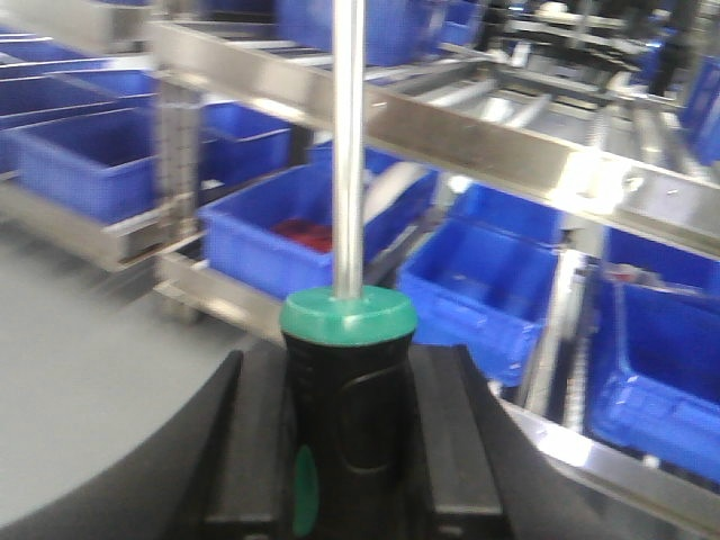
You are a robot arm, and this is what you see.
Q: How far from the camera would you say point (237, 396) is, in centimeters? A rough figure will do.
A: 10 cm
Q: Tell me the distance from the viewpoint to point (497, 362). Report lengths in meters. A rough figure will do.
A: 1.17 m
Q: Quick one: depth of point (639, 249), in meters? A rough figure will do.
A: 1.72 m
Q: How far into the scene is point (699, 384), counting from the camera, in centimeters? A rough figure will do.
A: 128 cm
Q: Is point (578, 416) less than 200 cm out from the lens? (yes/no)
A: yes
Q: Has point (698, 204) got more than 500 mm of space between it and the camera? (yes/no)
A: yes
